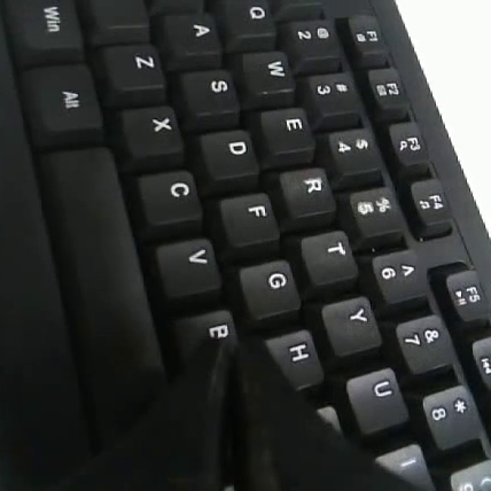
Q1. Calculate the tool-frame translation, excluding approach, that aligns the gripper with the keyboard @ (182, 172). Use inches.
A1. You'd move 0.5 inches left and 1.6 inches up.

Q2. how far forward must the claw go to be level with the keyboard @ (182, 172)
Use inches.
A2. About 1.8 inches.

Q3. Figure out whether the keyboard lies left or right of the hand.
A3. Pretty sure it's left.

